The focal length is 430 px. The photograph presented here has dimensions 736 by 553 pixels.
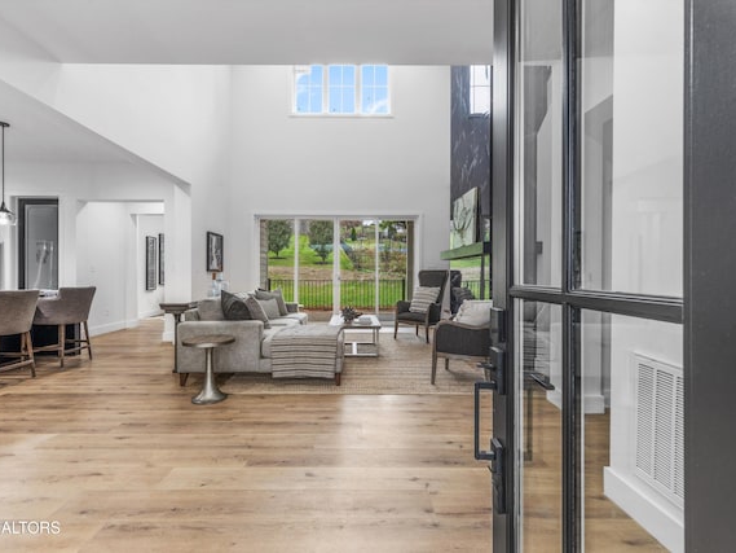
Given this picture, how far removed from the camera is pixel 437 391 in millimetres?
3724

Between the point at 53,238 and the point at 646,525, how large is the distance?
25.3 ft

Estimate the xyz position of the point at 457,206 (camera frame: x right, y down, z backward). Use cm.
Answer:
(152, -119, -739)

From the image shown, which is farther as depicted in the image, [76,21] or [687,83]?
[76,21]

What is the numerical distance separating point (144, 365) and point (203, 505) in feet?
10.7

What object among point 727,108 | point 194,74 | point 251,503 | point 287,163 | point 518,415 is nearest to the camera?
point 727,108

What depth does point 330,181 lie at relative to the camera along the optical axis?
8187 mm

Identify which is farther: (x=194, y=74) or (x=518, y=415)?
(x=194, y=74)

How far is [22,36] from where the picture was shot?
9.24ft

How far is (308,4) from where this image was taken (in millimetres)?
2585

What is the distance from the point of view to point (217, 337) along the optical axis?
3761mm

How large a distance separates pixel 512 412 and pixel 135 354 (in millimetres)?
5510

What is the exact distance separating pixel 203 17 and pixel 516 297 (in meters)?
2.81

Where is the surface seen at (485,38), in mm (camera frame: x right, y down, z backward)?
(806, -1635, -2981)

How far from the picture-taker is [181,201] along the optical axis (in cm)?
595

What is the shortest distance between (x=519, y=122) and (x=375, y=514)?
1.69 m

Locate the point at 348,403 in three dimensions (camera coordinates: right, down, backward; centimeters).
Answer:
(-15, 99, -338)

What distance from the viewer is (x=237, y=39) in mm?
2964

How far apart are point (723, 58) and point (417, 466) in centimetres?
230

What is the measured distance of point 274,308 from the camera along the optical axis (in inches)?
231

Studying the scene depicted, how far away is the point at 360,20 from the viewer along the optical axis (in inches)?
108

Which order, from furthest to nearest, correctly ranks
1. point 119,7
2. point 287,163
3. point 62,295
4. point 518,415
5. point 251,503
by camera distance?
point 287,163, point 62,295, point 119,7, point 251,503, point 518,415
